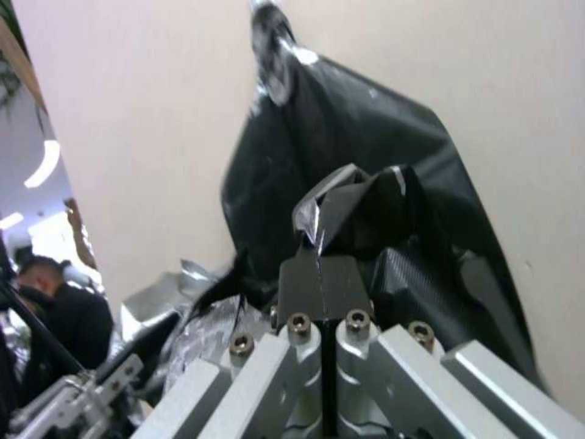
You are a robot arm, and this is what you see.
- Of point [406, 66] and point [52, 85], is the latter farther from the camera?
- yes
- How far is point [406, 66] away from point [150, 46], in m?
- 0.446 m
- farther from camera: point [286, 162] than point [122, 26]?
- no
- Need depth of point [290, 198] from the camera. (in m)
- 0.411 m
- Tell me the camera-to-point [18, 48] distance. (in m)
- 0.951 m
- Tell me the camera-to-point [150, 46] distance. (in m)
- 0.537 m
